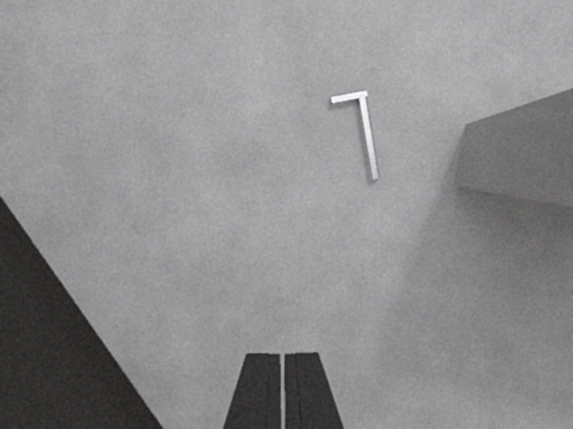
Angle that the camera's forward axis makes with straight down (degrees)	5
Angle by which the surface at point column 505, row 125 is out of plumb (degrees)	0
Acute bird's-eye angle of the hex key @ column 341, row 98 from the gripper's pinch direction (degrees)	80
